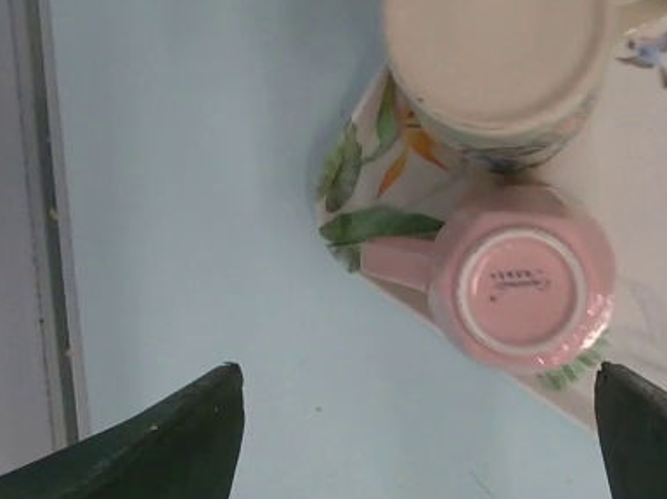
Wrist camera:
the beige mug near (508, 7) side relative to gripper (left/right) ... right
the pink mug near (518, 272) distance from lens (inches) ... 10
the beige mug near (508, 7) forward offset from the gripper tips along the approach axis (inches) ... 5
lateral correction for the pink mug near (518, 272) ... right
